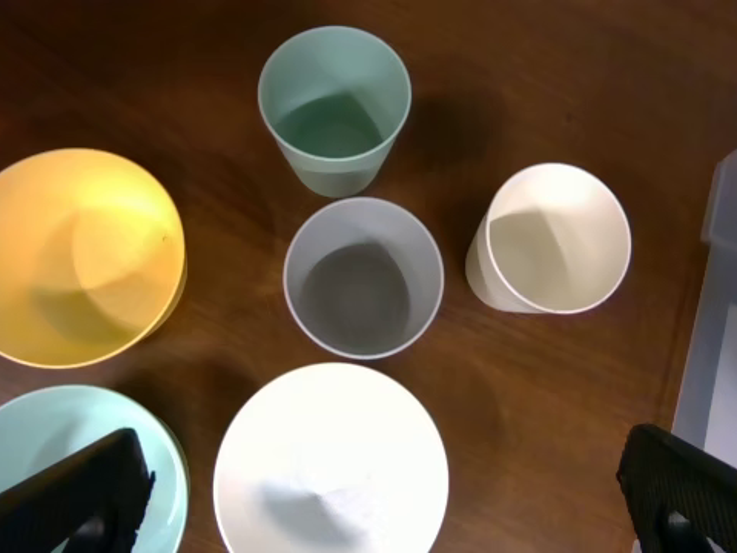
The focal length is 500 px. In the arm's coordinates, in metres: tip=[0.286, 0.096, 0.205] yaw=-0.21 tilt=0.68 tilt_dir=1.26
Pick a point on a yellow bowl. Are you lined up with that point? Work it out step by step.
Yellow bowl: pixel (66, 252)
Spot straight below the gripper: (358, 409)
Error right in the picture ≈ -0.181 m
Error up in the picture ≈ 0.091 m
Picture right, in the arm's axes = (cos(yaw), sin(yaw)) = (cos(-0.21), sin(-0.21)) = (0.978, -0.208)
Picture up, in the arm's axes = (-sin(yaw), cos(yaw)) = (0.208, 0.978)
Move = error right × picture right + error up × picture up = -0.181 × (0.978, -0.208) + 0.091 × (0.208, 0.978) = (-0.158, 0.127) m
Target = tip + move = (0.286, 0.096) + (-0.158, 0.127) = (0.128, 0.223) m
Length of the move = √((-0.158)² + 0.127²) = 0.203 m
Lined up (within 0.02 m)? 0.203 ≥ 0.02, so no
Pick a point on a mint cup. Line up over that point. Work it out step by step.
Mint cup: pixel (335, 89)
Spot straight below the gripper: (358, 409)
Error right in the picture ≈ -0.019 m
Error up in the picture ≈ 0.189 m
Picture right, in the arm's axes = (cos(yaw), sin(yaw)) = (cos(-0.21), sin(-0.21)) = (0.978, -0.208)
Picture up, in the arm's axes = (-sin(yaw), cos(yaw)) = (0.208, 0.978)
Move = error right × picture right + error up × picture up = -0.019 × (0.978, -0.208) + 0.189 × (0.208, 0.978) = (0.021, 0.189) m
Target = tip + move = (0.286, 0.096) + (0.021, 0.189) = (0.307, 0.285) m
Length of the move = √(0.021² + 0.189²) = 0.190 m
Lined up to begin with (within 0.02 m)? 0.190 ≥ 0.02, so no
